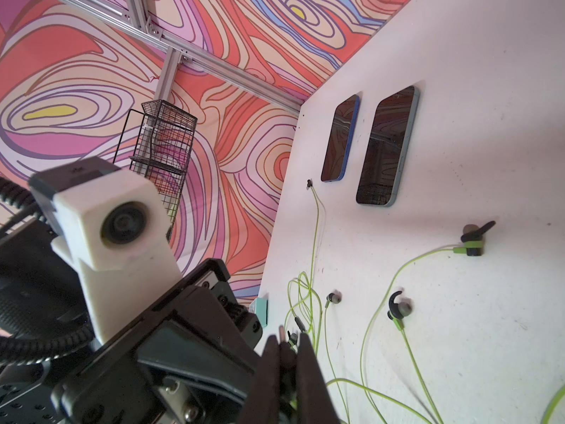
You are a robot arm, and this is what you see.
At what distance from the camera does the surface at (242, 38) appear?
61.3 cm.
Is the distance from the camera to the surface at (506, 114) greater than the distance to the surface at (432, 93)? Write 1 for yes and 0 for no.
0
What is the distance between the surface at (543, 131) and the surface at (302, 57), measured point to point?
54.4 cm.
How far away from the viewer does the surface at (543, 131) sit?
17.3 cm.
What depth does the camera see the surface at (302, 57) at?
59.6 cm.
